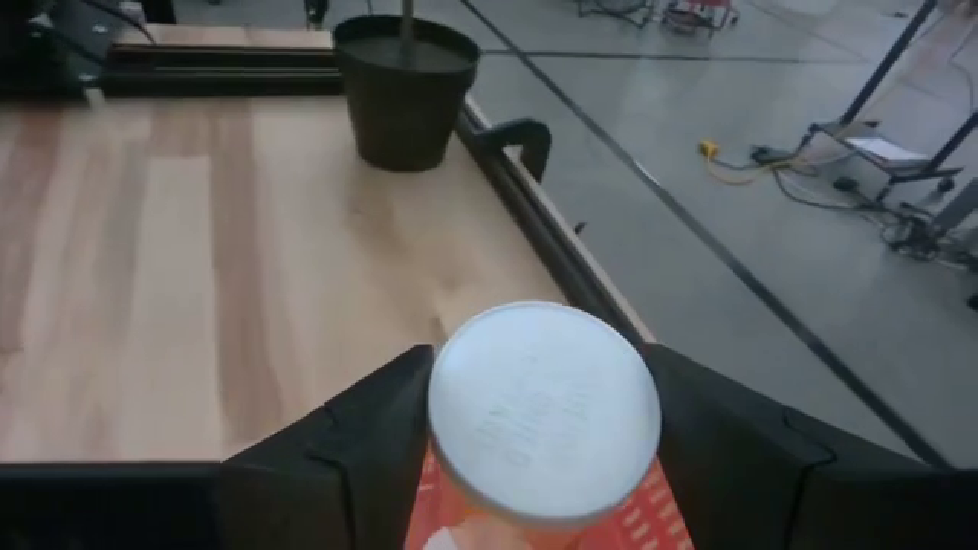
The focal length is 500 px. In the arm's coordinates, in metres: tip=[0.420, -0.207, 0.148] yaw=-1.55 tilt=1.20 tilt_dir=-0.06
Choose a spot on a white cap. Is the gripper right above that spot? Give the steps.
White cap: at (544, 413)
Spot straight below the gripper: (539, 363)
Offset right in the image ≈ 0.001 m
Offset up in the image ≈ -0.012 m
Image right, in the arm's axes = (cos(yaw), sin(yaw)) = (cos(-1.55), sin(-1.55)) = (0.021, -1.000)
Image up, in the arm's axes = (-sin(yaw), cos(yaw)) = (1.000, 0.021)
Move = offset right × image right + offset up × image up = 0.001 × (0.021, -1.000) + (-0.012) × (1.000, 0.021) = (-0.012, -0.001) m
New position = tip + move = (0.420, -0.207) + (-0.012, -0.001) = (0.408, -0.208) m
Distance to move = √((-0.012)² + (-0.001)²) = 0.012 m
Lined up (within 0.02 m)? 0.012 < 0.02, so yes
